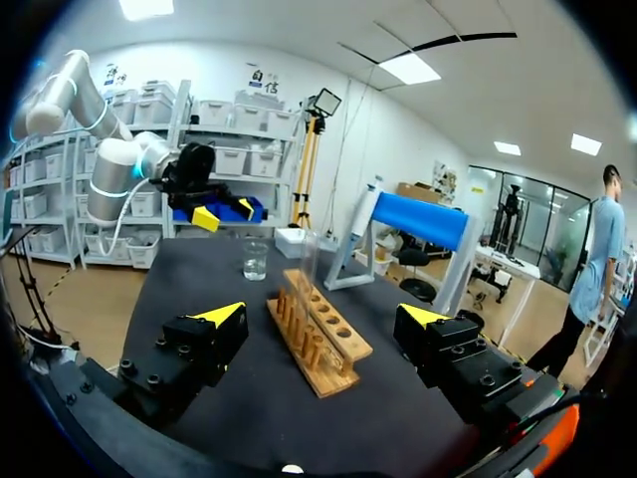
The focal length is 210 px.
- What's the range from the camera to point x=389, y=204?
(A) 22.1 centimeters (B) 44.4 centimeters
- B
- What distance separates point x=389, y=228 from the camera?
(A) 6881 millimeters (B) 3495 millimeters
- B
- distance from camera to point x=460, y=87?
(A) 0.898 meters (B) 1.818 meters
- B
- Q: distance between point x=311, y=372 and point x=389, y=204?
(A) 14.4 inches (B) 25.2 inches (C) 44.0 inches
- A
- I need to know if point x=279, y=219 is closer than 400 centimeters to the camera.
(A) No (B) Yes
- B
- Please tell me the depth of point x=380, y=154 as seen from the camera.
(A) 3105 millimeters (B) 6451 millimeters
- A
